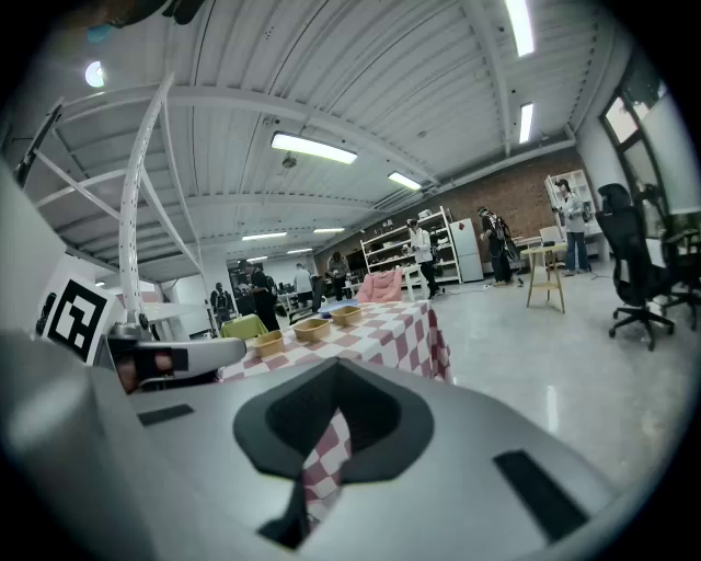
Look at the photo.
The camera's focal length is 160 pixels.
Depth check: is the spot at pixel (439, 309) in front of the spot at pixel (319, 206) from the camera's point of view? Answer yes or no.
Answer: Yes.
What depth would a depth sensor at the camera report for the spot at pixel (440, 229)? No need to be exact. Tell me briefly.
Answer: Around 3.9 m.
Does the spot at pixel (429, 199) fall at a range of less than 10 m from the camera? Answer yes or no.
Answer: Yes.
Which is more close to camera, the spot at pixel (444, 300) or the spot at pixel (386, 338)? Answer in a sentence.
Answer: Pretty sure it's the spot at pixel (386, 338).
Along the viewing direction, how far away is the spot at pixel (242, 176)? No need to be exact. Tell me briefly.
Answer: Close to 2.2 m.
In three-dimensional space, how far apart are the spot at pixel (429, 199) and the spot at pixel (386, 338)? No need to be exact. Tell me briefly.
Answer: roughly 5.1 m
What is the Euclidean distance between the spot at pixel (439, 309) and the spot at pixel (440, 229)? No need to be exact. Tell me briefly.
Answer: ~2.5 m
